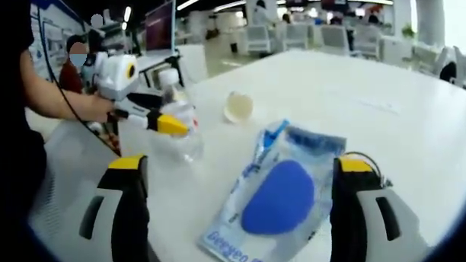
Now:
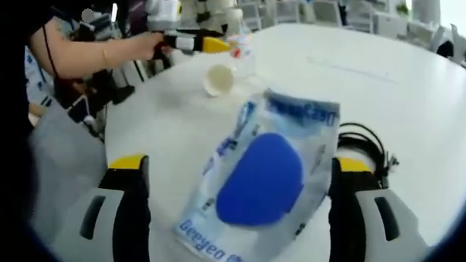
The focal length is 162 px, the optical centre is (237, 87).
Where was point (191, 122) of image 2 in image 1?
[211, 145]
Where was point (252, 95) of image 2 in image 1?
[269, 124]
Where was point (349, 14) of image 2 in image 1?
[356, 39]
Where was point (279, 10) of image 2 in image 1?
[288, 33]
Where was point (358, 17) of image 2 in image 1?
[365, 41]
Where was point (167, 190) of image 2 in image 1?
[192, 205]
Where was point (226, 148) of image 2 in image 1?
[250, 171]
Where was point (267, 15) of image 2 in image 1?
[276, 37]
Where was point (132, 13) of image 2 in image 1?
[149, 28]
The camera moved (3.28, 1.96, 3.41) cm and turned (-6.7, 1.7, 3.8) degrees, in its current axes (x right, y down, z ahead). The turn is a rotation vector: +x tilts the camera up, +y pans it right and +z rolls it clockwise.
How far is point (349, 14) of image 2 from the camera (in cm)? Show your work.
Match in image 1: (356, 39)
Lens distortion: too large to triangulate
Depth ≈ 211.9 cm
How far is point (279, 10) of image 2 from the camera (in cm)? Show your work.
Match in image 1: (288, 33)
Lens distortion: too large to triangulate
Depth ≈ 266.9 cm
